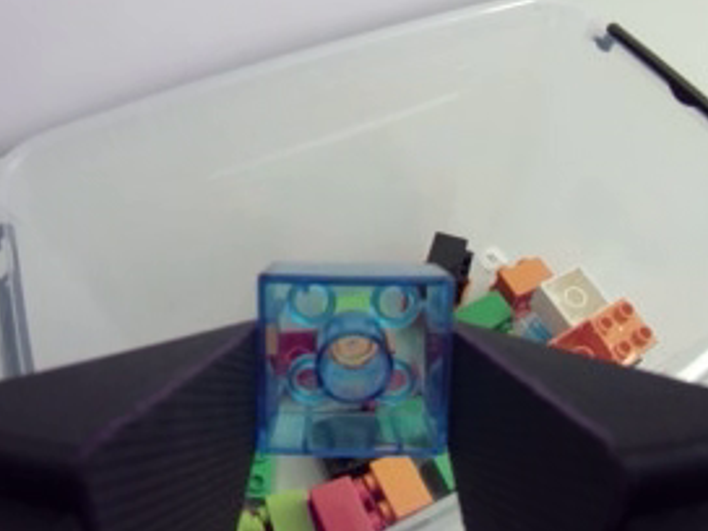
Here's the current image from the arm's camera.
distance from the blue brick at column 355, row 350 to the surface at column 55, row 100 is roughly 45.5 centimetres
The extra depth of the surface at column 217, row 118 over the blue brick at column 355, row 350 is 12.6 centimetres.
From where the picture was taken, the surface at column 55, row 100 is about 44.5 centimetres away.
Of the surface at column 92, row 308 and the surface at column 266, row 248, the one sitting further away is the surface at column 266, row 248.
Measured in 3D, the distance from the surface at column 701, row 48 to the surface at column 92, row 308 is 64.5 centimetres.
